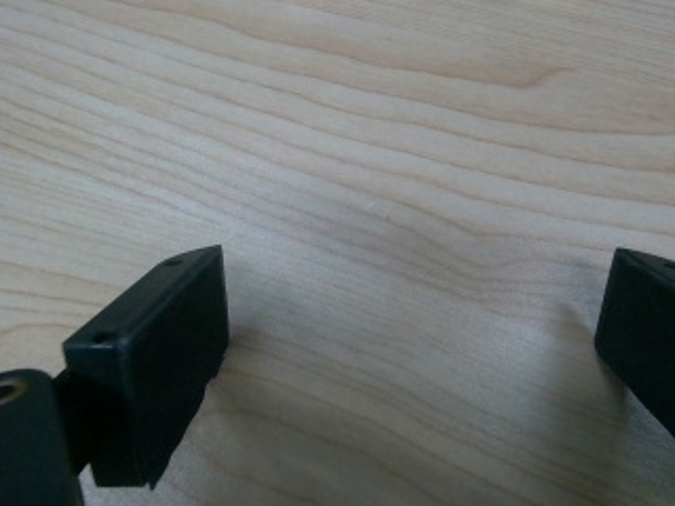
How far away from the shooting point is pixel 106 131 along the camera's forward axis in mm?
136

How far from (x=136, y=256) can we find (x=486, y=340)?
0.293 feet

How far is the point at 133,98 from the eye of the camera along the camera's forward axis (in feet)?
0.463

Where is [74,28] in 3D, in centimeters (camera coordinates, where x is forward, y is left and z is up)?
(15.8, 8.7, 7.5)

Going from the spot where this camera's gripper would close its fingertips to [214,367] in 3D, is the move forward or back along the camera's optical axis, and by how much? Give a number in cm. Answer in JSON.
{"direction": "back", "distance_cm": 1.8}

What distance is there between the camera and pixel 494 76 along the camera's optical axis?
0.450 ft

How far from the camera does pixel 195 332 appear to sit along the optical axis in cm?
8.1

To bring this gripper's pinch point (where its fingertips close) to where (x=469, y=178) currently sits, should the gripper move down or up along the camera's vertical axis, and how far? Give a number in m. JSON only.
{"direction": "up", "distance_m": 0.027}

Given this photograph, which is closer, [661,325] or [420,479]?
[661,325]

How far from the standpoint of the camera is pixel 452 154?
0.125m

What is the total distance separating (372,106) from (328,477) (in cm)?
9.9

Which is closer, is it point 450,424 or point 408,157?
point 450,424

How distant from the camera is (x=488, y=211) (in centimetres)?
11.8

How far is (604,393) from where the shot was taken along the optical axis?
0.099 meters

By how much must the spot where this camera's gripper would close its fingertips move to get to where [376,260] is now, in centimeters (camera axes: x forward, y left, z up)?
(0.2, 0.6, 0.5)

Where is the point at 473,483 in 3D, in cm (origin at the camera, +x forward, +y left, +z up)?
(9.6, -2.9, -5.0)

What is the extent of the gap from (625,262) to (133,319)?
0.083m

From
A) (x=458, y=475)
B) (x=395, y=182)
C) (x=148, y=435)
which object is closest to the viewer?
(x=148, y=435)

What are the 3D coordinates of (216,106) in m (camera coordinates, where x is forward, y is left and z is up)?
(0.138, 0.036, 0.043)

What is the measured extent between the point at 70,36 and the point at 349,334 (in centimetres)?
13.6

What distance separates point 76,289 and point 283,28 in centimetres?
10.2

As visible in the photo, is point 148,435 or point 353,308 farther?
point 353,308

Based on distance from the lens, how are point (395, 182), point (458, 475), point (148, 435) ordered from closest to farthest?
point (148, 435) → point (458, 475) → point (395, 182)

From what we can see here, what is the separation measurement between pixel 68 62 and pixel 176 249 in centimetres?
8.0

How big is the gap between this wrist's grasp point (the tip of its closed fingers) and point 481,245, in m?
0.022

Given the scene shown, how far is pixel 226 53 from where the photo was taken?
0.148 m

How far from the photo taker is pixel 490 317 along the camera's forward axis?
107 millimetres
